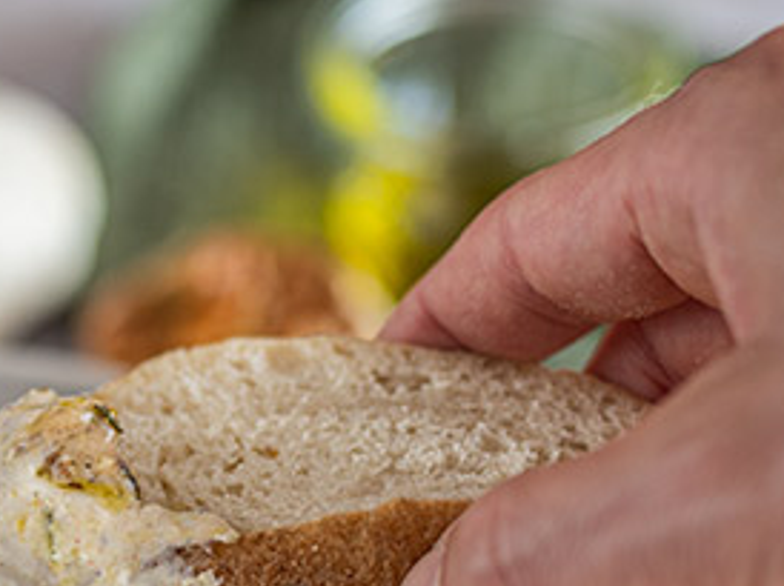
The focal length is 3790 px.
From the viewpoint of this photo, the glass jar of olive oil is 748 millimetres away.
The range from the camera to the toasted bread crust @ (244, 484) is 490 millimetres.
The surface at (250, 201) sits 749 millimetres from the camera.
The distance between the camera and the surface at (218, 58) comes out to 777 millimetres.
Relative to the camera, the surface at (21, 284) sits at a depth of 707 millimetres.
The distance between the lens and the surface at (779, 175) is 455 millimetres.
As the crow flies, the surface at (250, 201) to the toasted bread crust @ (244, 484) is 269 millimetres.
